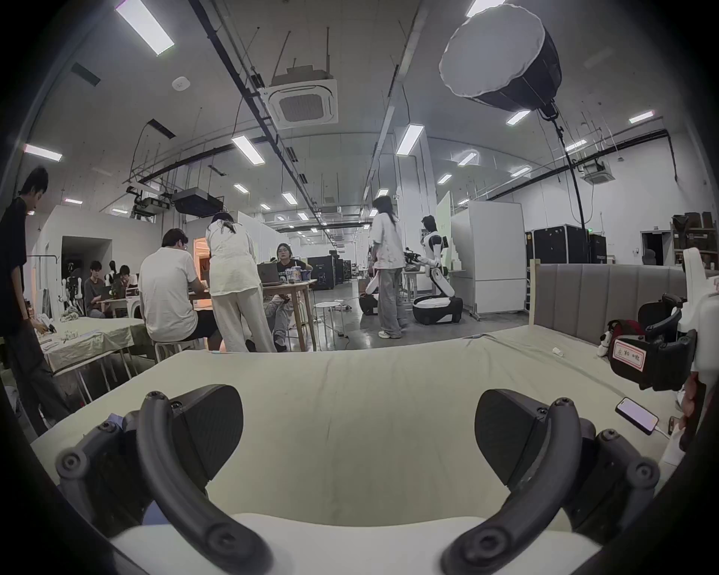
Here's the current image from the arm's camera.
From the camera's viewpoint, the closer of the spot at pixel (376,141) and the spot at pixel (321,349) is the spot at pixel (321,349).
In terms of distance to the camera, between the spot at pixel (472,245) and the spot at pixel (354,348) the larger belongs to the spot at pixel (472,245).
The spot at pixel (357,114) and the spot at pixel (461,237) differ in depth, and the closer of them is the spot at pixel (461,237).
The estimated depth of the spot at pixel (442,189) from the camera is 625 centimeters.
